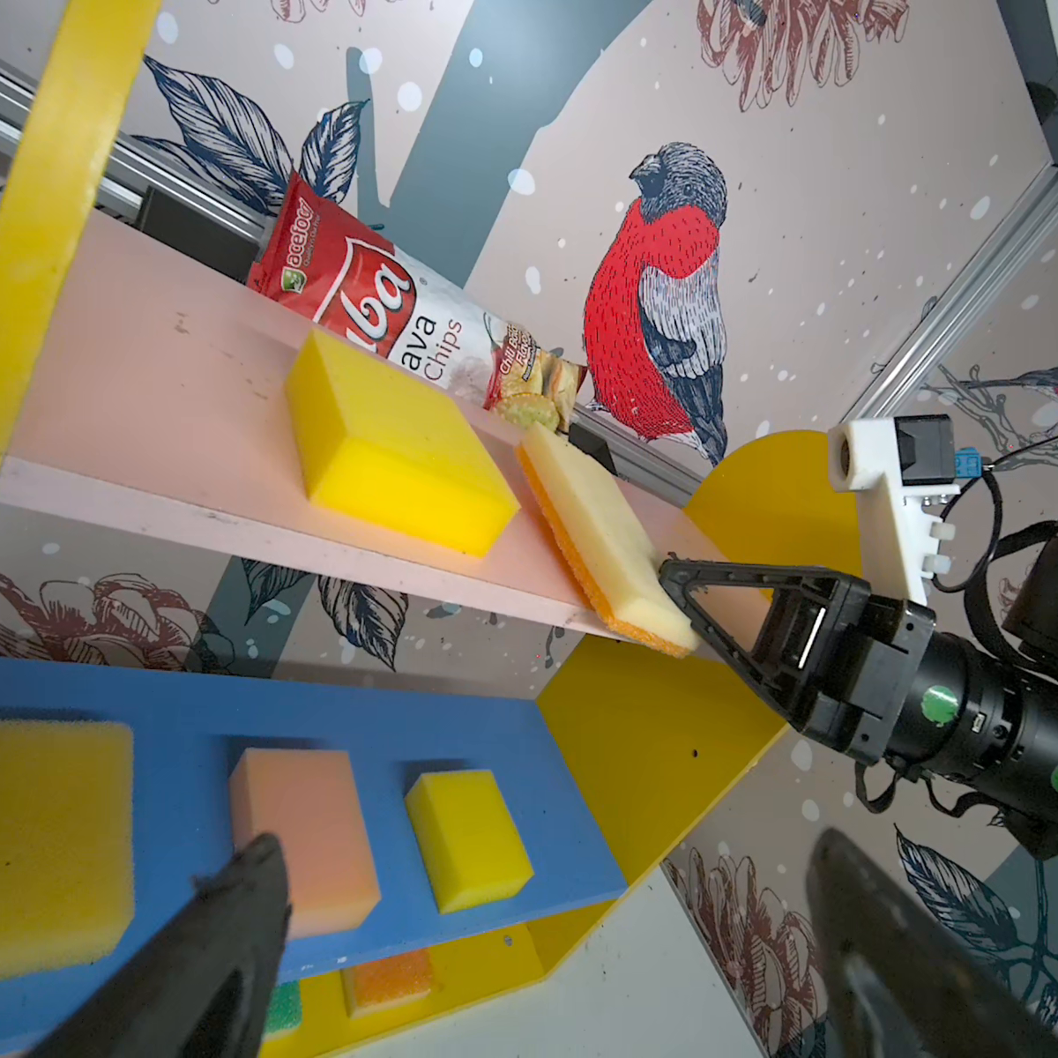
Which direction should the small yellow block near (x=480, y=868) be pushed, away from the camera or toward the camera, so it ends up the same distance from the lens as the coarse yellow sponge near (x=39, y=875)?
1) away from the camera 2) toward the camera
2
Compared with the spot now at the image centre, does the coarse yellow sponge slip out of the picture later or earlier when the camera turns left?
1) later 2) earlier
1
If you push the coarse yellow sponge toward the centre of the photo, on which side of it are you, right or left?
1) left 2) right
1
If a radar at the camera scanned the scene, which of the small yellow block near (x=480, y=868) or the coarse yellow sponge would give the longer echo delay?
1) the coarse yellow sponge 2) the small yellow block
2
